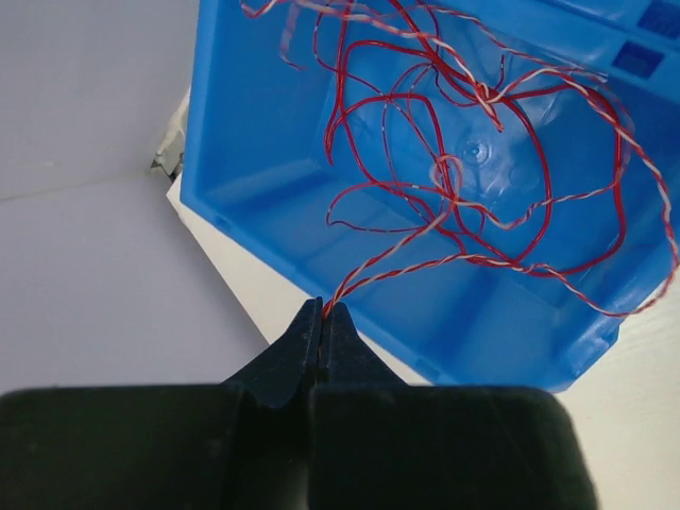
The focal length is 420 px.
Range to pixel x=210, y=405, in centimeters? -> Roughly 3.3 centimetres.
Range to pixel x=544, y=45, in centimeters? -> Roughly 12.6 centimetres.
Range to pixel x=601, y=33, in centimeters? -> Roughly 11.8 centimetres.
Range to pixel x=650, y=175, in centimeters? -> Roughly 21.1 centimetres.
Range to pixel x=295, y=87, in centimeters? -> Roughly 25.0 centimetres.
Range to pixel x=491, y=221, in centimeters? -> Roughly 26.1 centimetres.
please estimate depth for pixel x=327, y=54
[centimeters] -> Roughly 25.6 centimetres.
